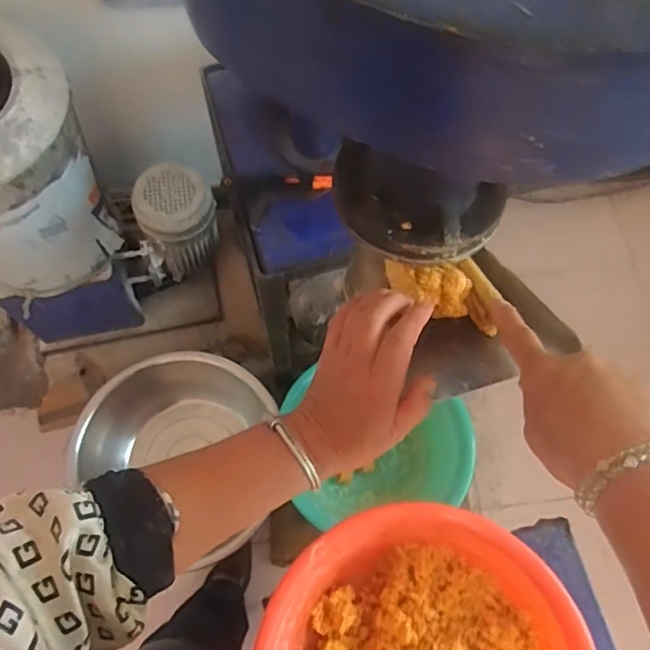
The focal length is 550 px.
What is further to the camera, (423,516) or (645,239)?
(645,239)

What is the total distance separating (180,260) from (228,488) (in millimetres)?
1094

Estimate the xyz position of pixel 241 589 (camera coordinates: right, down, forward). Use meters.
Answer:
(-0.191, 0.608, 1.273)

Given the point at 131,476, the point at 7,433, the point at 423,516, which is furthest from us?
the point at 7,433

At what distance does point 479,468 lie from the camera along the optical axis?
1458 mm

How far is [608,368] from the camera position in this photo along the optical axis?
0.348 m

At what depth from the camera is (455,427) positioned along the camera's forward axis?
4.322 ft

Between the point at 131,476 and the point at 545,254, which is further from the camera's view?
the point at 545,254

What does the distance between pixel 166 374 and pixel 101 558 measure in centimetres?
107.0

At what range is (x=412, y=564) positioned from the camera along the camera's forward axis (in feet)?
2.772

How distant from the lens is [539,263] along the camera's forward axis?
1.857 m

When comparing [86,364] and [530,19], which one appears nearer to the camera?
[530,19]

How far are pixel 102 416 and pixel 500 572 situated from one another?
0.970 metres

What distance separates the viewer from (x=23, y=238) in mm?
1011

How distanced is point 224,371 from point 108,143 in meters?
0.648

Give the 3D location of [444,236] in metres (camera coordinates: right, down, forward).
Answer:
(0.091, -0.068, 0.423)

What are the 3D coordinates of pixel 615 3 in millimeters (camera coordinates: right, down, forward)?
(90, -100, 173)

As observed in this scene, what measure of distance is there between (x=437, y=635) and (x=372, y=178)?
0.678m

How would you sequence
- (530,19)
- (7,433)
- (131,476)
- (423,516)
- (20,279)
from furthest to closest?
(7,433)
(20,279)
(423,516)
(131,476)
(530,19)

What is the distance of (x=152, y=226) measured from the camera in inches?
49.21

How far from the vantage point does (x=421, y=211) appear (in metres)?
0.427

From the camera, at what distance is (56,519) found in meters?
0.324

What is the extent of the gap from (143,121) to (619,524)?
1432 millimetres
